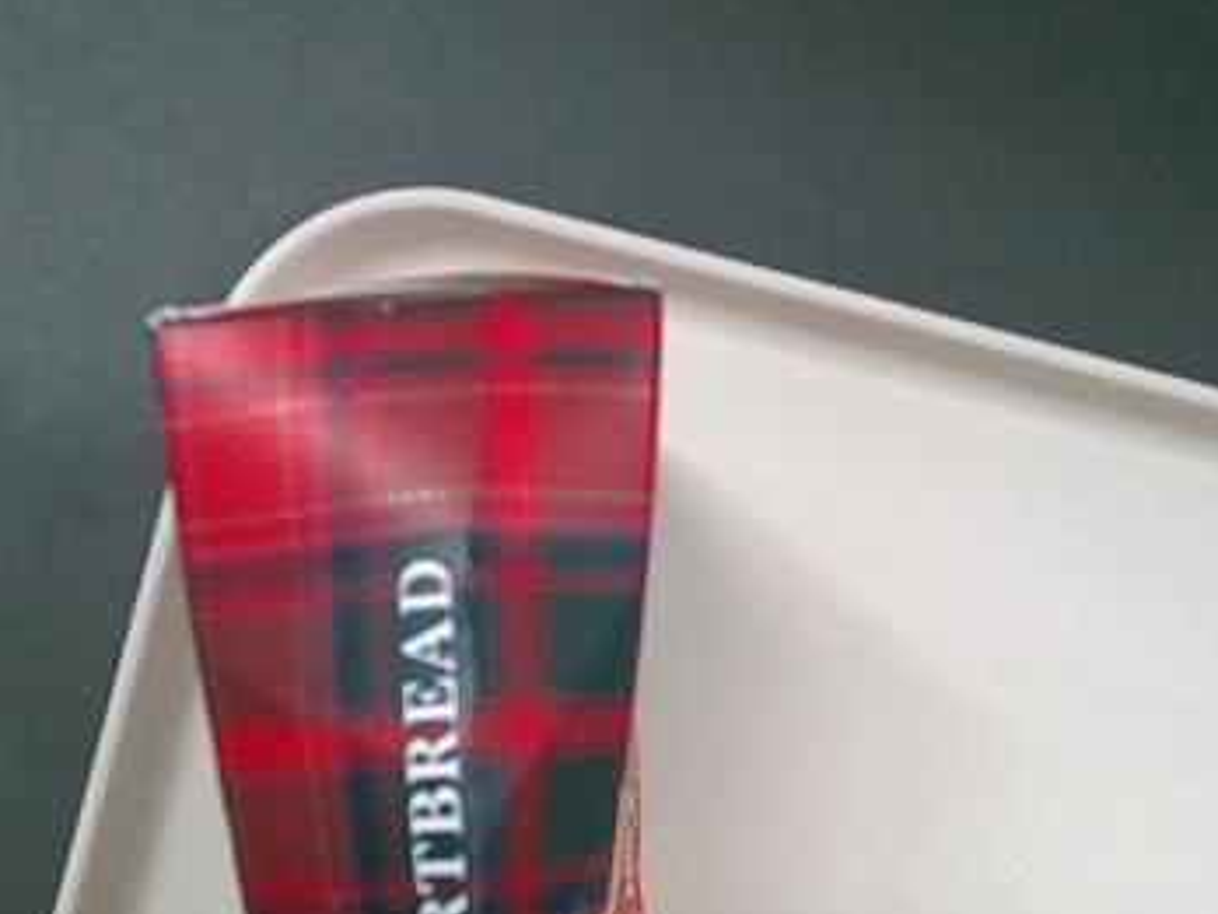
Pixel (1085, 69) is 0.0 cm above the table.
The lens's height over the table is 21.6 cm.
